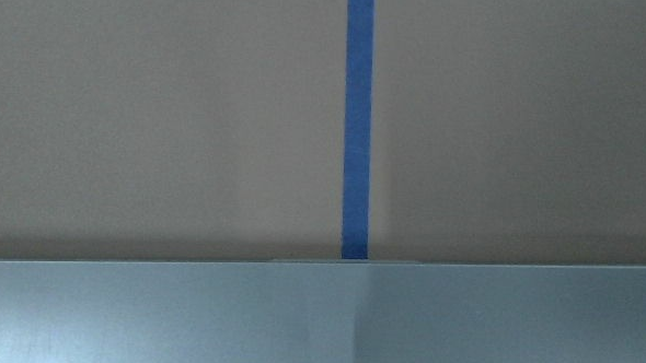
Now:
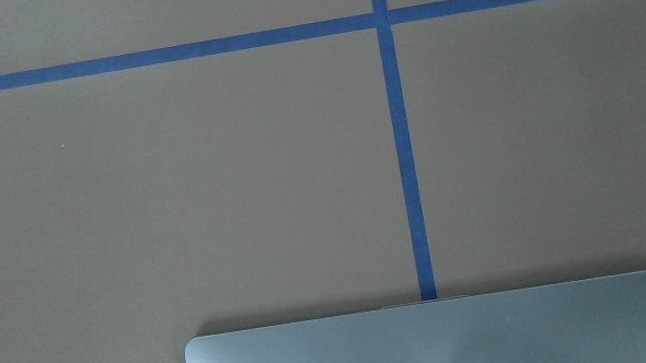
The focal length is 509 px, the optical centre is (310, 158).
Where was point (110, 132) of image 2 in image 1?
out of view
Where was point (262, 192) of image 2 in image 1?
[138, 123]
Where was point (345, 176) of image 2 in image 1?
[296, 115]
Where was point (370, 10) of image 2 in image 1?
out of view
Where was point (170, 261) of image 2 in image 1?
out of view
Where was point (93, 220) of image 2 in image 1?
out of view
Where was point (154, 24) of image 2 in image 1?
out of view
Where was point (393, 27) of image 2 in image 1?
out of view
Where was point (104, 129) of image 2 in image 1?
out of view
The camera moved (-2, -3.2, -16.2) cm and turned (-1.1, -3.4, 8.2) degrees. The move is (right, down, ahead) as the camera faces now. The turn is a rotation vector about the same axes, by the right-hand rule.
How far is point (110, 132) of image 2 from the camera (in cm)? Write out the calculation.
Same point in image 1: out of view, so can't triangulate
Estimated depth ~ 35.9 cm
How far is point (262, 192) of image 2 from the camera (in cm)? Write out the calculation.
Same point in image 1: (138, 123)
Lens distortion: small
With the camera's turn undone = (138, 123) rotated by (1.1, 3.4, -8.2) degrees = (167, 136)
Disparity in x = 167 - 262 = -95 px
Pixels from centre = 167 - 310 = -143 px
Depth = (focal length * move right - pixels from centre * move ahead) / disparity = (509 * (-2) - (-143) * (-16.2)) / (-95) = (-1018 - 2316.6) / (-95) = -3334.6 / (-95) = 35.1 cm
